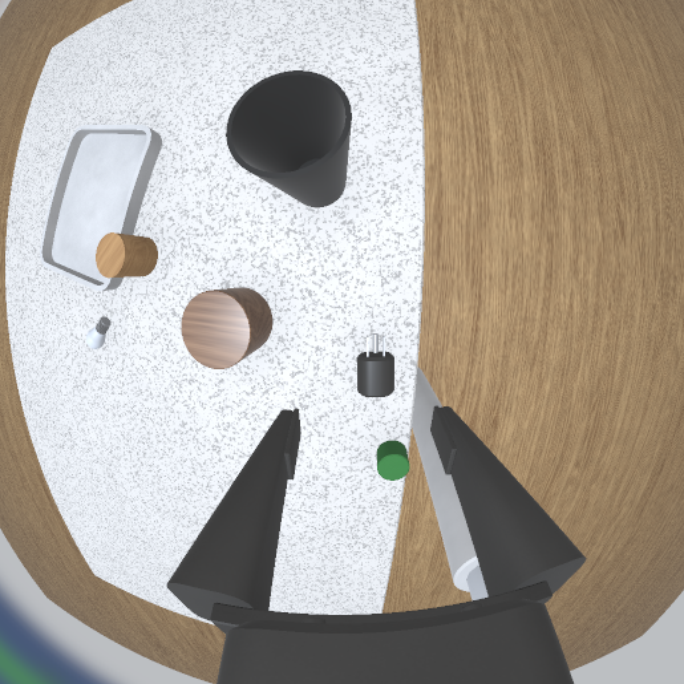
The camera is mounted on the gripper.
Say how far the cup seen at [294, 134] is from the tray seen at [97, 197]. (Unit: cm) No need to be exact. Estimated: 24 cm.
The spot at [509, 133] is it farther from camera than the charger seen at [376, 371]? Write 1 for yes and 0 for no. 1
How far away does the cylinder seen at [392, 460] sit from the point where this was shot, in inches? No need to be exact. I'd say 10 in.
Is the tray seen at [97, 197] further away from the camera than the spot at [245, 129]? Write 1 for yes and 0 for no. 1
